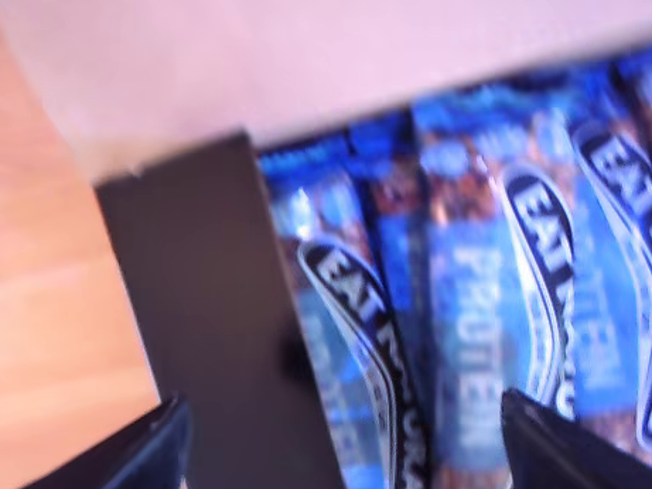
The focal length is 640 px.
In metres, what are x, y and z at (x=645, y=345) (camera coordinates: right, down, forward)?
(0.089, 0.028, 0.178)

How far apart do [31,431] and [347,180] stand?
0.595 ft

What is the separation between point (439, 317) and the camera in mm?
169

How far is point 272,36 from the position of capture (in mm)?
144

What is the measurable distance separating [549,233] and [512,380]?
0.039m

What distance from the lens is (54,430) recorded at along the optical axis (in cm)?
26.3

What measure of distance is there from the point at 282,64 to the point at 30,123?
154 mm

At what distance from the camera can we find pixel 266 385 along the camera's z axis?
0.160m

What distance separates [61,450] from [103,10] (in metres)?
0.194

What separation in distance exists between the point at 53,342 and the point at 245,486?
13.7 centimetres

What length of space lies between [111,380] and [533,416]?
0.633ft

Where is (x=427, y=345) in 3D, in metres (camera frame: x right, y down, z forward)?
(0.028, 0.028, 0.177)

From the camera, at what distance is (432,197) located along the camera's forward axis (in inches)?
6.62

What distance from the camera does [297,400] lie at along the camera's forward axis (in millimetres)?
160

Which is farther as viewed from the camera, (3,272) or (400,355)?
(3,272)

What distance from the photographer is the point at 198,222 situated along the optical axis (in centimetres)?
16.0

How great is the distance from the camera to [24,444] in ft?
0.870

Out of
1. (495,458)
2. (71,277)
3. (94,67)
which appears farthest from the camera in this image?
(71,277)

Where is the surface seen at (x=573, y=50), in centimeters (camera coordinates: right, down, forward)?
(5.8, -4.5, 15.2)

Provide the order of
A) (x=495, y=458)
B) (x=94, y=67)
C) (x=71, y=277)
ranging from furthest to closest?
(x=71, y=277)
(x=495, y=458)
(x=94, y=67)

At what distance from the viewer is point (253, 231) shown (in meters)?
0.159

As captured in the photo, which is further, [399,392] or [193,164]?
[399,392]
